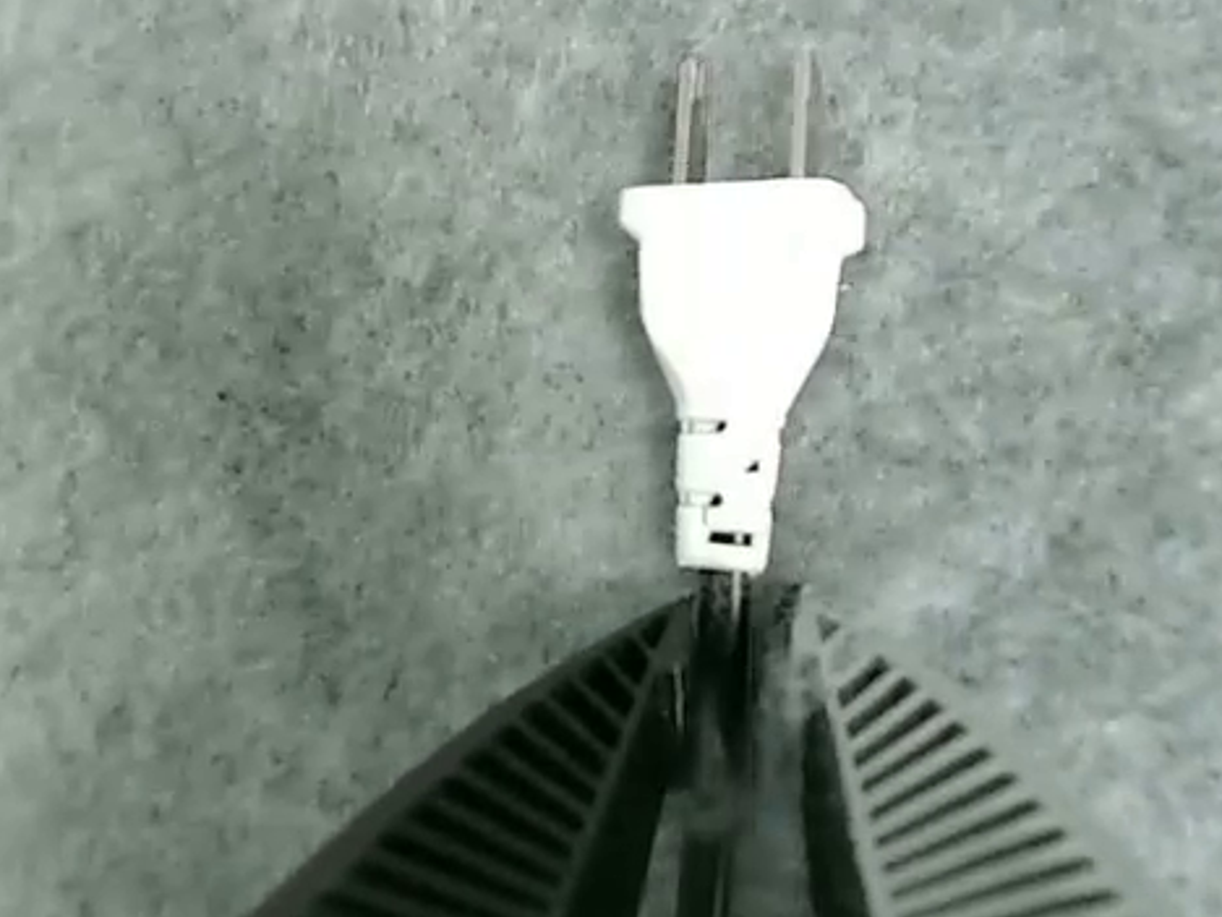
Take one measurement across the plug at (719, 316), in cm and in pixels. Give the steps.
Actual size ≈ 2.3 cm
Edge pixels: (646, 329), (837, 297)
Apparent size = √((837 - 646)² + (329 - 297)²) = 194 px
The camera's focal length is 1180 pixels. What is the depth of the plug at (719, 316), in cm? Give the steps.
Depth = focal length × actual size / apparent size = 1180 × 2.3 / 194 = 14.0 cm
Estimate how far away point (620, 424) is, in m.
0.151
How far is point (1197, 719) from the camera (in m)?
0.138
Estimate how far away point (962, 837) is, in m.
0.091
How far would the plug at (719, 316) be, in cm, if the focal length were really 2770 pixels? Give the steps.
Depth = focal length × actual size / apparent size = 2770 × 2.3 / 194 = 32.8 cm
